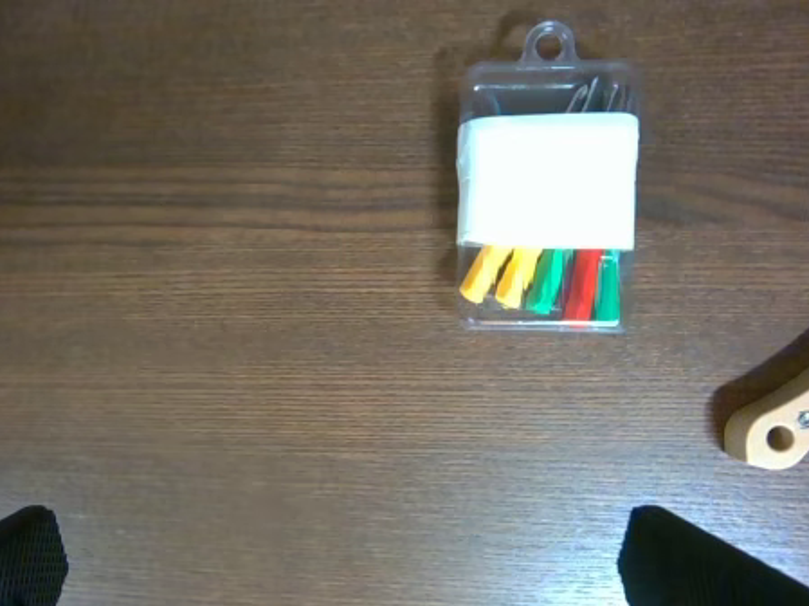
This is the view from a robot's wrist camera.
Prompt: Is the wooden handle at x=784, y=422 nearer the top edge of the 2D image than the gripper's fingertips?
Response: Yes.

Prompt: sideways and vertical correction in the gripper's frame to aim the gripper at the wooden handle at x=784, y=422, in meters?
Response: Move the gripper 0.187m right and 0.067m down.

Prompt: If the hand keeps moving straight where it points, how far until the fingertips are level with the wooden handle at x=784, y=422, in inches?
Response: The wooden handle at x=784, y=422: 5.2in.

